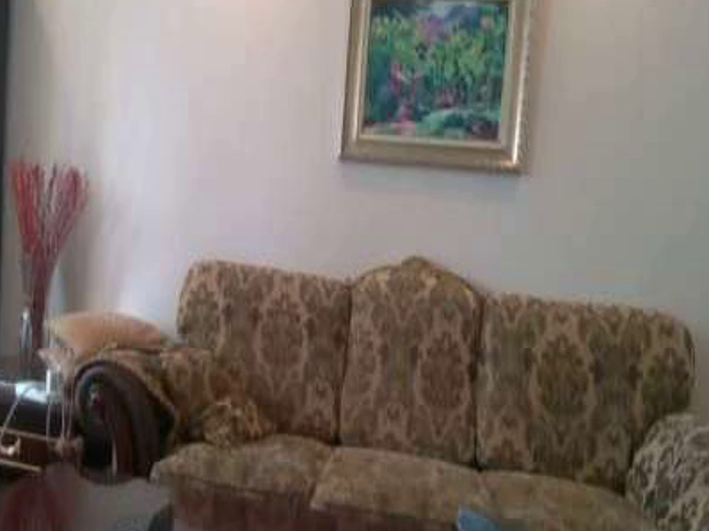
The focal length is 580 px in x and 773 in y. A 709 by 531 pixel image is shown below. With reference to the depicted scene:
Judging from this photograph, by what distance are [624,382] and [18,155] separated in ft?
9.68

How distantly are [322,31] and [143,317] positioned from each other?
135.9cm

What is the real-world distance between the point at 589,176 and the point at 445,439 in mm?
1080

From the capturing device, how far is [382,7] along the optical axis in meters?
2.73

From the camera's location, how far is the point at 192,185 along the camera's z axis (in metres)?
2.81

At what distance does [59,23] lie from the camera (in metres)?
2.91

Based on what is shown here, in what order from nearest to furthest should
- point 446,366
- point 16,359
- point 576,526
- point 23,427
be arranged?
1. point 576,526
2. point 23,427
3. point 446,366
4. point 16,359

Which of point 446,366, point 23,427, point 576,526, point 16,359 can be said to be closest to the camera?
point 576,526

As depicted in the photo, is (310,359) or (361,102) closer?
(310,359)

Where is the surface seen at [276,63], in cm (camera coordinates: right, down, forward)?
(-38.2, -72.0, 279.9)

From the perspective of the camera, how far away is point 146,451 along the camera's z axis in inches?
72.73

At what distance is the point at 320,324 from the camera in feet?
7.95

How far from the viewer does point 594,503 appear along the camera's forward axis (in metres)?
1.95

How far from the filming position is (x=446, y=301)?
242.2 cm

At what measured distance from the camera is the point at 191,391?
2013 mm

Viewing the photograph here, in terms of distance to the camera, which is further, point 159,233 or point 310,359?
point 159,233

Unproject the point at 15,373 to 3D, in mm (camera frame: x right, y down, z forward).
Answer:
(-1534, 362, 2421)

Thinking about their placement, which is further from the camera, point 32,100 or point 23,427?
point 32,100

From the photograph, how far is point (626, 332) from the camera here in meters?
2.32

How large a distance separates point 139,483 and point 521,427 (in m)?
1.46

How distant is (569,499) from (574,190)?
3.597 feet

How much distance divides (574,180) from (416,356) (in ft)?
3.04

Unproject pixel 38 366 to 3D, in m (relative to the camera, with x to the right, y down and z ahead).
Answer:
(-1.523, 0.361, 2.597)
